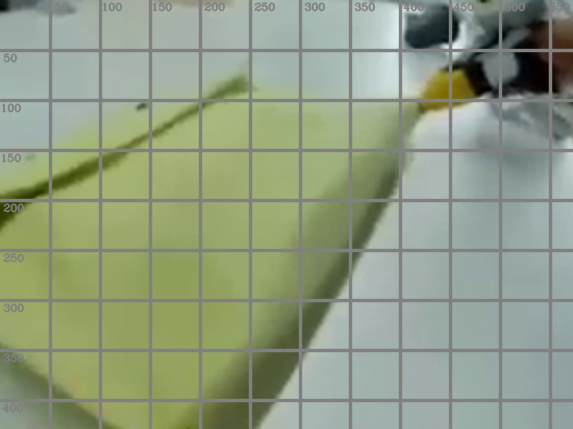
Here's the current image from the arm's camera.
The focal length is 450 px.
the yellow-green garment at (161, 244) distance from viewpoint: 197mm
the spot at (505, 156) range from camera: 418mm
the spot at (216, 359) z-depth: 152mm
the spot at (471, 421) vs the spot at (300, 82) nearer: the spot at (471, 421)
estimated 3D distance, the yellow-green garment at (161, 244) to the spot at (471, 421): 156mm
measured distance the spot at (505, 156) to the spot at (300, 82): 238mm
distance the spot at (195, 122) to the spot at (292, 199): 117mm
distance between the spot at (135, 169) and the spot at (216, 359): 149mm
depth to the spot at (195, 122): 330mm
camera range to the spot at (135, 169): 261mm
